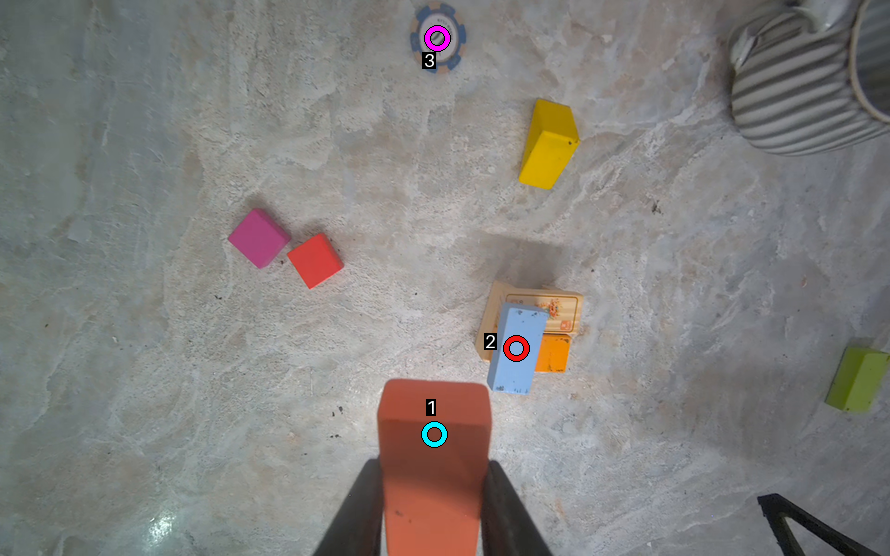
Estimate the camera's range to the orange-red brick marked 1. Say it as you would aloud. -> eighty millimetres
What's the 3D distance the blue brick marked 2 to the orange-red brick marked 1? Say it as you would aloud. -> one hundred fifty-three millimetres
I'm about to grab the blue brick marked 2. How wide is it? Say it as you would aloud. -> thirty-three millimetres
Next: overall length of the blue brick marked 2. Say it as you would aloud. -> sixty-two millimetres
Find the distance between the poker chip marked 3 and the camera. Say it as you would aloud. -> two hundred twenty-three millimetres
